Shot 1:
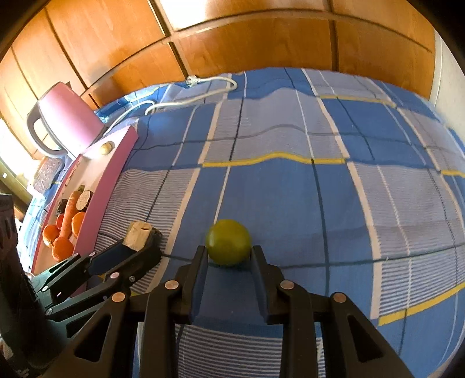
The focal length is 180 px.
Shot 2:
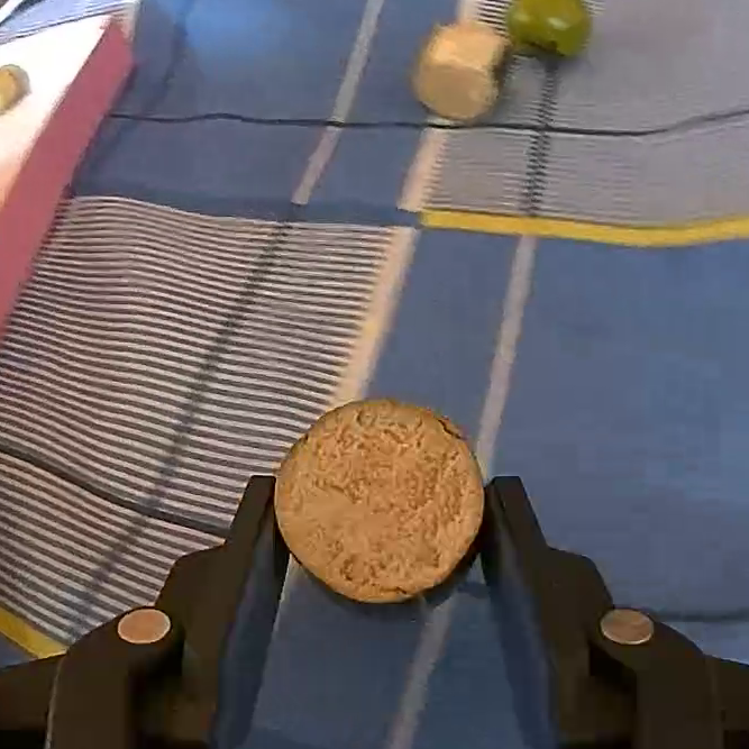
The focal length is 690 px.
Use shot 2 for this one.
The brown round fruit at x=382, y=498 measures 3.3cm across.
